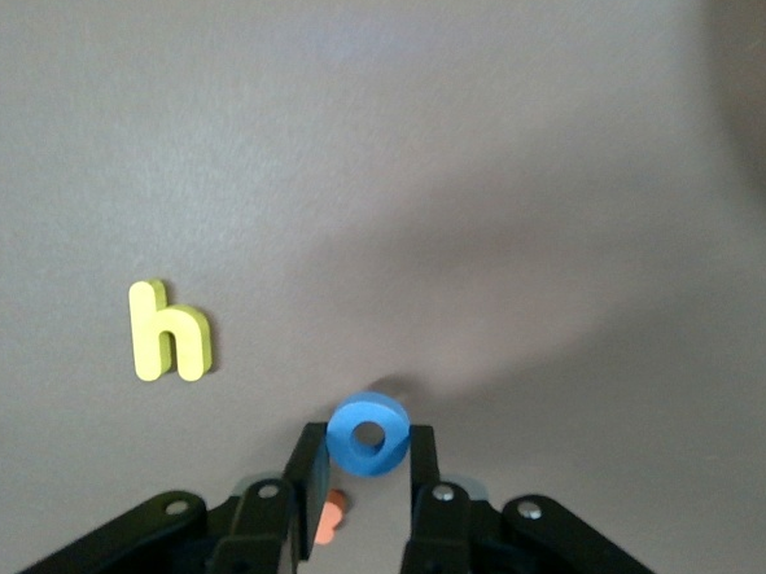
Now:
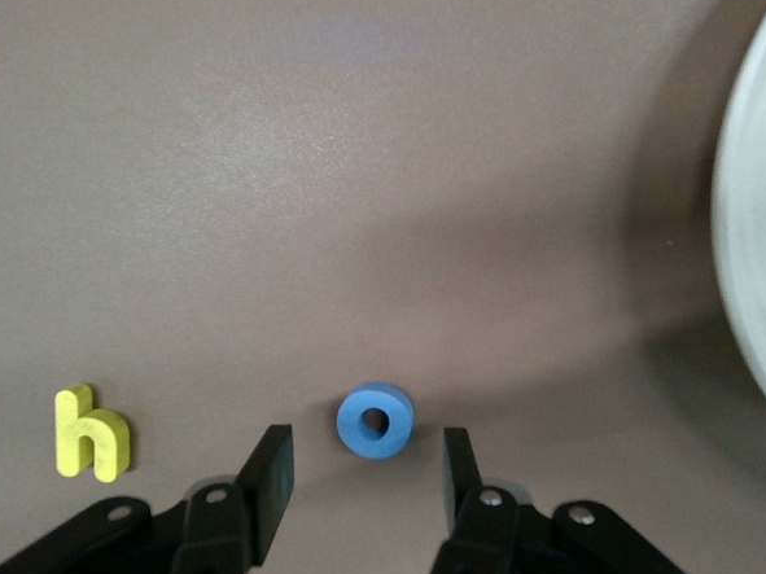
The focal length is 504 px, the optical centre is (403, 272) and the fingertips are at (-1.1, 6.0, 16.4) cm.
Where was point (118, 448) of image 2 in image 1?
[202, 341]
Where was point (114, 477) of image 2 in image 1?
[199, 375]
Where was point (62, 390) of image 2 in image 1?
[136, 282]
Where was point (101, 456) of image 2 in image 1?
[185, 352]
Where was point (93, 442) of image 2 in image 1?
[175, 337]
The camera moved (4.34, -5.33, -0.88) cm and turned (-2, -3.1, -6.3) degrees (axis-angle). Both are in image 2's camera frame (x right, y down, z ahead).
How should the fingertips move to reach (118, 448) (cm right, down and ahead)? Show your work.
Same point in image 1: (202, 341)
Lens distortion: small
With the camera's turn undone = (202, 341) rotated by (2, 3.1, 6.3) degrees = (228, 302)
Disparity in y = 302 - 448 = -146 px
Pixels from centre = 302 - 272 = 30 px
Depth = (focal length * move down - pixels from centre * move ahead) / disparity = (504 * (-5.33) - 30 * (-0.88)) / (-146) = (-2686.32 - (-26.4)) / (-146) = -2659.92 / (-146) = 18.2 cm
Right of the camera ≈ -10.4 cm
Down from the camera ≈ 6.5 cm
Offset = (right, down, depth) - fingertips = (-10.4, 6.5, 18.2) - (-1.1, 6.0, 16.4) = (-9.3, 0.5, 1.8) cm
Between the fingers? no
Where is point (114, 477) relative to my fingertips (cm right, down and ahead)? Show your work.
Same point in image 1: (199, 375)
Lens distortion: small
With the camera's turn undone = (199, 375) rotated by (2, 3.1, 6.3) degrees = (222, 334)
Disparity in y = 334 - 477 = -143 px
Pixels from centre = 334 - 272 = 62 px
Depth = (focal length * move down - pixels from centre * move ahead) / disparity = (504 * (-5.33) - 62 * (-0.88)) / (-143) = (-2686.32 - (-54.56)) / (-143) = -2631.76 / (-143) = 18.4 cm
Right of the camera ≈ -10.7 cm
Down from the camera ≈ 7.6 cm
Offset = (right, down, depth) - fingertips = (-10.7, 7.6, 18.4) - (-1.1, 6.0, 16.4) = (-9.6, 1.6, 2.0) cm
Between the fingers? no
